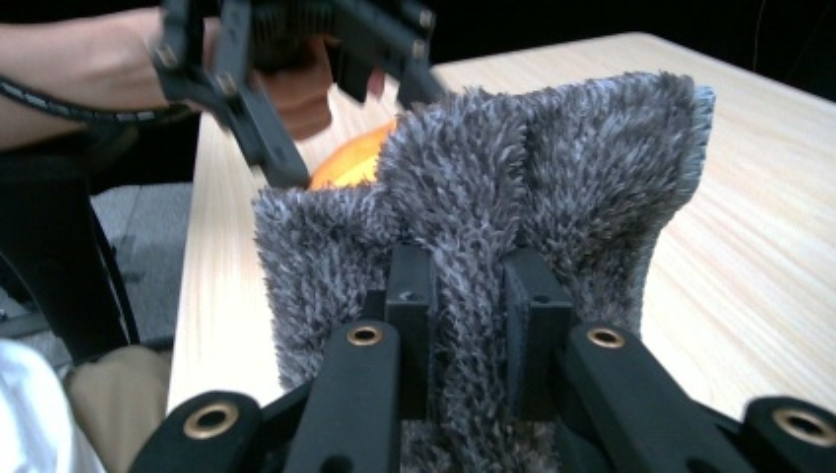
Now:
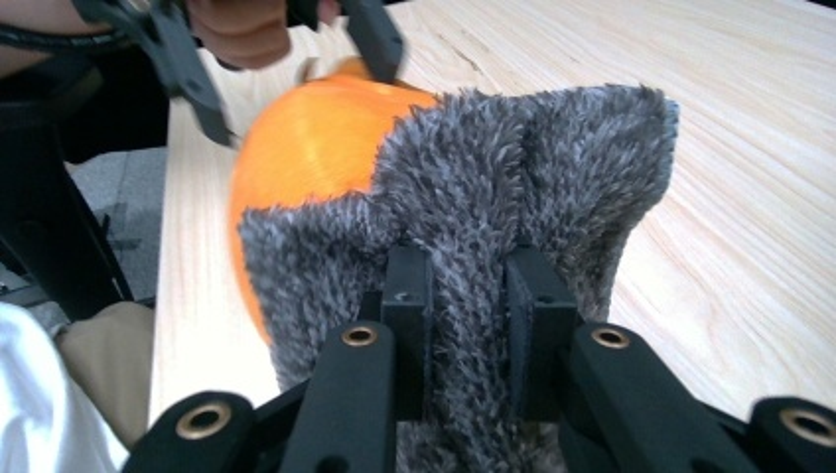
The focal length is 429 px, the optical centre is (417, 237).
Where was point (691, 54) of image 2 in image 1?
hidden
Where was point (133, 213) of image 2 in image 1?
[139, 246]
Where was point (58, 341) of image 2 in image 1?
[66, 385]
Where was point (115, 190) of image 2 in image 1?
[124, 222]
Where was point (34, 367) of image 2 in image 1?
[42, 412]
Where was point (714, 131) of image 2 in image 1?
[711, 211]
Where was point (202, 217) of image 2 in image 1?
[221, 272]
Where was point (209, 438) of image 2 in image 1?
on the gripper
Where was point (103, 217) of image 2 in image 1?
[110, 249]
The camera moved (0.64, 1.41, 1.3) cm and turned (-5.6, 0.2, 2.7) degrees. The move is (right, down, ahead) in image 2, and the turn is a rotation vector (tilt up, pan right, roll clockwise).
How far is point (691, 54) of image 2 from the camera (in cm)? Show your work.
Match in image 1: hidden, so can't triangulate
Depth ≈ 36.4 cm
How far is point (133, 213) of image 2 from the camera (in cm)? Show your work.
Match in image 1: (139, 246)
Lens distortion: small
Corrected for the turn = (139, 246) rotated by (5.6, -0.2, -2.7) degrees = (136, 217)
Parallax in y = 217 − 213 = 4 px, too small to triangulate
Depth ≈ 133.7 cm
